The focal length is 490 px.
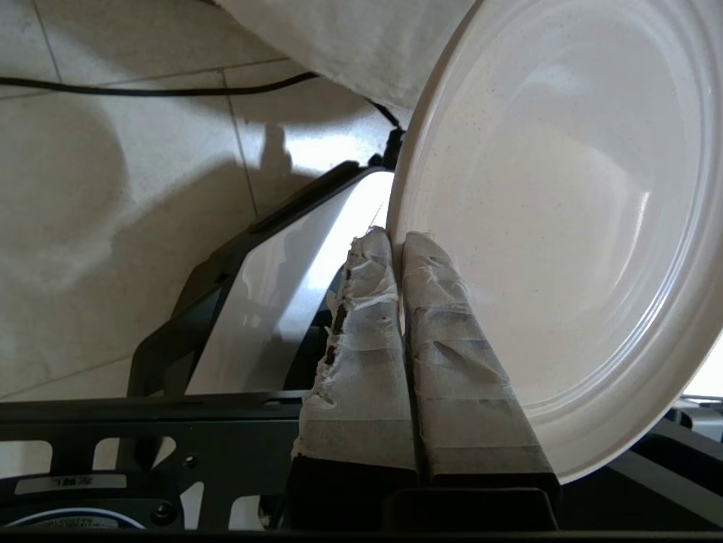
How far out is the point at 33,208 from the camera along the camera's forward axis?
550mm

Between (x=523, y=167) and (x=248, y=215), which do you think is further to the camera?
(x=248, y=215)

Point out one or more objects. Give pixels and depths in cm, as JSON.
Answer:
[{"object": "plate", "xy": [587, 189], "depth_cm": 19.0}]

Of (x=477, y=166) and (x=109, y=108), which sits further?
(x=109, y=108)

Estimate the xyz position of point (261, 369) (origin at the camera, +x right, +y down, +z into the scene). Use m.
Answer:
(-0.095, 0.094, 0.464)

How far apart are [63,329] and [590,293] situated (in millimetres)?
603

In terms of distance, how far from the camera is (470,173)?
0.166 meters

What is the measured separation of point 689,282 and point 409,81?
26.6cm

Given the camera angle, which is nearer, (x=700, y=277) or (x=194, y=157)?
(x=700, y=277)

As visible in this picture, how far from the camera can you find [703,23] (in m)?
0.176

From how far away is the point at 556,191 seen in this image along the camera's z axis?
0.605 feet

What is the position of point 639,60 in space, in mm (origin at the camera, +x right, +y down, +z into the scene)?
(100, -76, 177)

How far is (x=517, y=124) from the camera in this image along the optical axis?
168 mm

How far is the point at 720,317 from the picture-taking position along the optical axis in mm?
204

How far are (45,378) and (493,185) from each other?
625mm

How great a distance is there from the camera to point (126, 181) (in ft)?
1.926

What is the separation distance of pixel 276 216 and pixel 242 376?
0.507ft

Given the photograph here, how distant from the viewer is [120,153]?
57.9 centimetres
